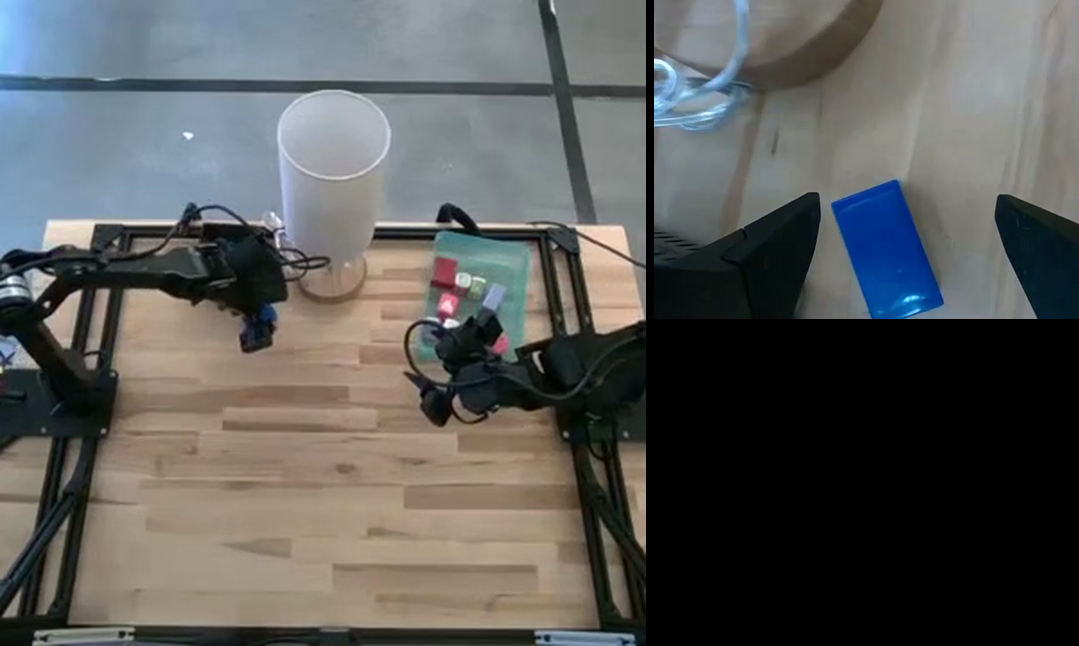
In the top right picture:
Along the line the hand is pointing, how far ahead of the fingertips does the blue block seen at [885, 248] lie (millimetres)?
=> 13 mm
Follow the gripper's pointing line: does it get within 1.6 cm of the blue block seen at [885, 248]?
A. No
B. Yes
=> A. No
